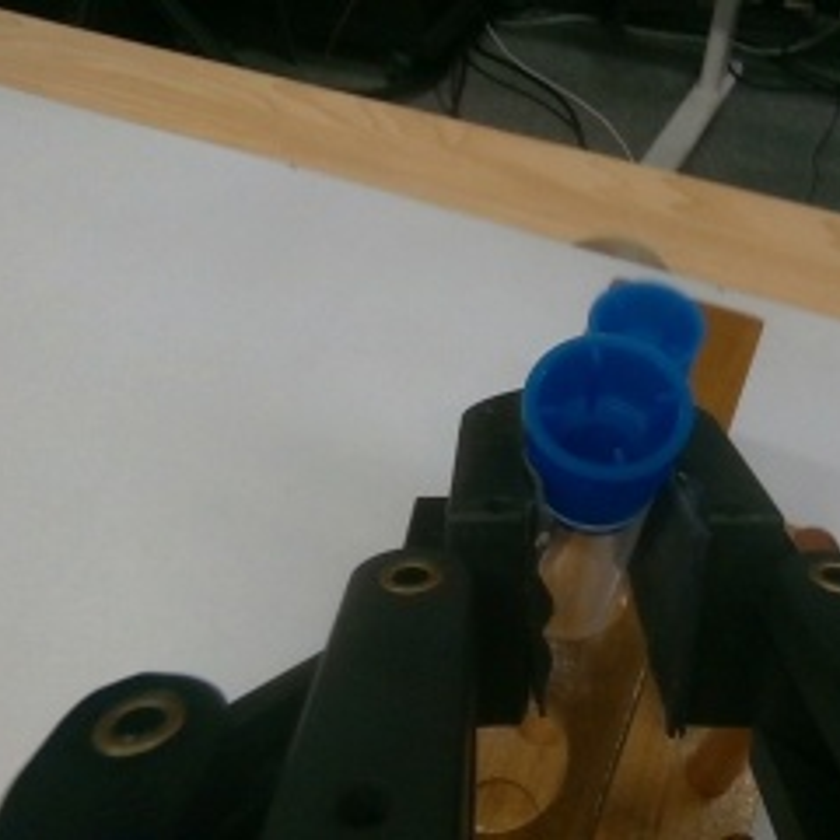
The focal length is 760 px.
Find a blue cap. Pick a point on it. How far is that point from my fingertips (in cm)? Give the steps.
Where the fingertips would meet: pixel (566, 463), depth ~ 11.2 cm
Blue cap: pixel (607, 400), depth ~ 8.8 cm
Forward = object depth - fingertip depth = 8.8 - 11.2 = -2.4 cm
Right of the fingertips ~ 0.3 cm
Down from the fingertips ~ -0.9 cm
Straight-line distance = sqrt(forward**2 + right**2 + down**2) = sqrt((-2.4)**2 + 0.3**2 + (-0.9)**2) = 2.6 cm
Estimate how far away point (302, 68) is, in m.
1.49
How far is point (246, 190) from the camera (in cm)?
33.9
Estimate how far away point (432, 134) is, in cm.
40.4
